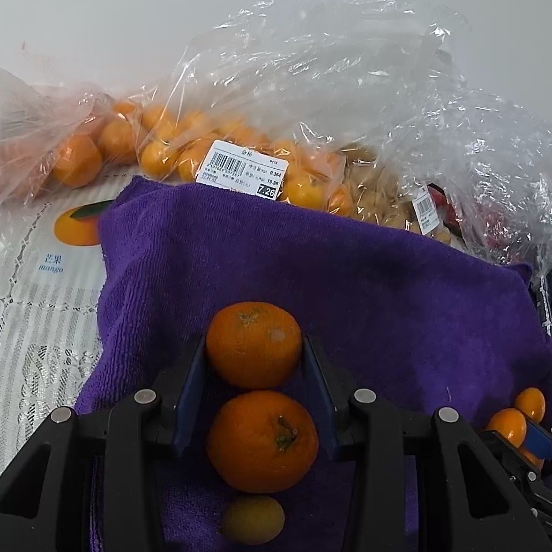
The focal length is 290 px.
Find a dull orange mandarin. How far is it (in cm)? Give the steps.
Position in the image: (252, 343)
Edges: (205, 346), (302, 346)
Apparent span = 302 - 205 = 97 px
Physical span: about 3.8 cm
Depth = focal length * physical span / apparent span = 290 * 3.8 / 97 = 11.4 cm
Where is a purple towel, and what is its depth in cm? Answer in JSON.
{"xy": [353, 279], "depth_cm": 17.7}
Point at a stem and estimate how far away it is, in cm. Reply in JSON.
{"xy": [287, 438], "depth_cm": 8.5}
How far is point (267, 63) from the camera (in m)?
0.188
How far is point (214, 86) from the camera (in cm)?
18.9
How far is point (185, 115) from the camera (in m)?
0.190
